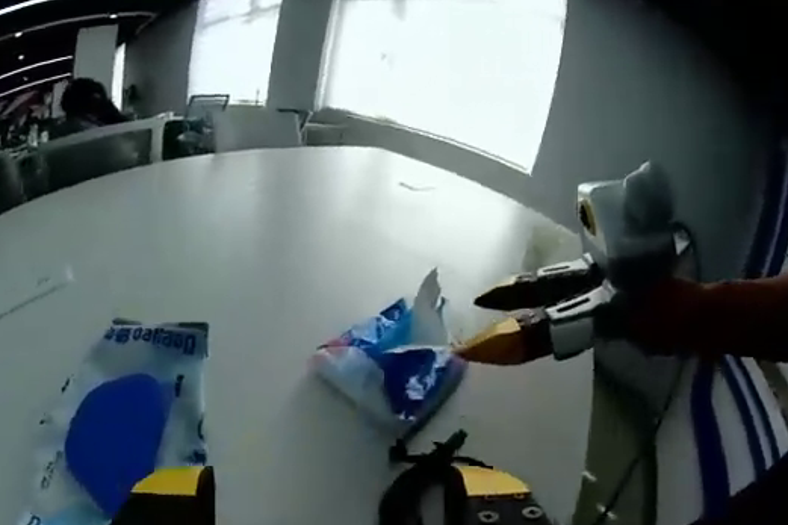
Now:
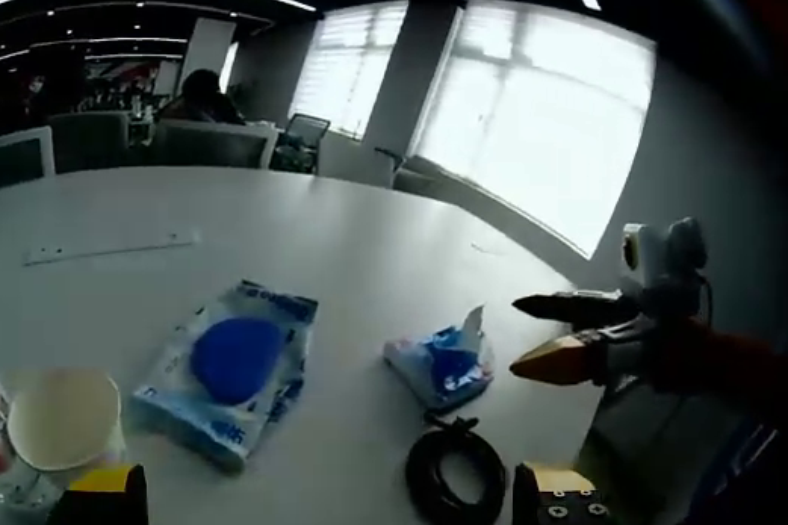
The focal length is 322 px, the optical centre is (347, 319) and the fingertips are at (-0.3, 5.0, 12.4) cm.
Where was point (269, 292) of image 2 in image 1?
[143, 329]
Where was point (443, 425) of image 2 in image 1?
[418, 459]
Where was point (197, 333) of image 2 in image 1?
[67, 419]
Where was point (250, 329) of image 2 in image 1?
[127, 391]
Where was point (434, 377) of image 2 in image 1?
[388, 395]
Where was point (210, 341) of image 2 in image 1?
[83, 425]
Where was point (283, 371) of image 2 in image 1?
[179, 442]
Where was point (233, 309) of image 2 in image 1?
[104, 368]
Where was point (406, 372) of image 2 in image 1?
[349, 393]
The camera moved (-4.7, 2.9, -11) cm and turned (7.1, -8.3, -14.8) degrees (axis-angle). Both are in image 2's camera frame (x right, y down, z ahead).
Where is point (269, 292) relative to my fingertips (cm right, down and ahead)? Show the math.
Match in image 1: (143, 329)
Lens distortion: too large to triangulate
Depth by eye ≈ 36.5 cm
Right of the camera = (x - centre x) · depth / focal length = (269 - 347) · 36.5 / 322 = -8.8 cm
Down from the camera = (y - centre y) · depth / focal length = (292 - 319) · 36.5 / 322 = -3.1 cm
Offset = (right, down, depth) - fingertips = (-8.8, -3.1, 36.5) - (-0.3, 5.0, 12.4) = (-8.5, -8.1, 24.1) cm
If I closed now, would that point be between the fingertips? no
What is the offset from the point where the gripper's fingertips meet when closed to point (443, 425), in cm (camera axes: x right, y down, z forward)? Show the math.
Match in image 1: (418, 459)
Lens distortion: small
With the camera's turn undone = (418, 459) rotated by (-7.1, 8.3, 14.8) degrees = (427, 537)
Disparity in y = 537 - 425 = 112 px
Pixels from centre = 537 - 319 = 218 px
Depth = (focal length · move down - pixels from centre · move ahead) / disparity = (322 · 2.9 - 218 · (-11)) / 112 = (933.8 - (-2398)) / 112 = 3331.8 / 112 = 29.7 cm
Right of the camera ≈ 9.6 cm
Down from the camera ≈ 10.5 cm
Offset = (right, down, depth) - fingertips = (9.6, 10.5, 29.7) - (-0.3, 5.0, 12.4) = (9.9, 5.5, 17.3) cm
If I closed now, would that point be between the fingertips? no
